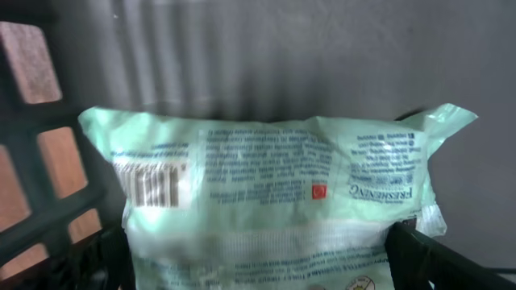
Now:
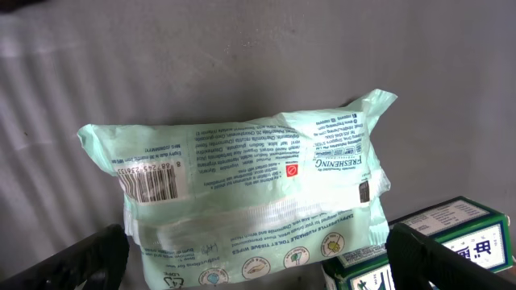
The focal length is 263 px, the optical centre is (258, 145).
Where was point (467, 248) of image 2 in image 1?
out of view
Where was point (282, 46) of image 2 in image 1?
[480, 27]
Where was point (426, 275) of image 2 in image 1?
on the gripper
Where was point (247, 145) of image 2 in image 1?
moved
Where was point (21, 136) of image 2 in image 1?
[153, 93]
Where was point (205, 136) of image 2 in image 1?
moved
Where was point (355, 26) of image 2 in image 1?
out of view
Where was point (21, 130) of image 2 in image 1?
[154, 87]
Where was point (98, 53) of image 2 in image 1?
[251, 11]
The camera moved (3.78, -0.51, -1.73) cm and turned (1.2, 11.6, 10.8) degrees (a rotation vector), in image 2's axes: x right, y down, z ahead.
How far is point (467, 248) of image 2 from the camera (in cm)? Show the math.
Match in image 1: out of view, so can't triangulate
Estimated depth ~ 13.5 cm
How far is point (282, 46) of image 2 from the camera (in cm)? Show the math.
Match in image 1: (480, 27)
Lens distortion: small
With the camera's turn undone = (480, 27) rotated by (-1.2, -11.6, -10.8) degrees = (379, 18)
Shift in x = 379 - 282 = 97 px
Pixels from centre = 379 - 258 = 121 px
Depth = (focal length * move right - pixels from centre * move ahead) / shift = (263 * 3.78 - 121 * (-1.73)) / 97 = (994.14 - (-209.33)) / 97 = 1203.47 / 97 = 12.4 cm
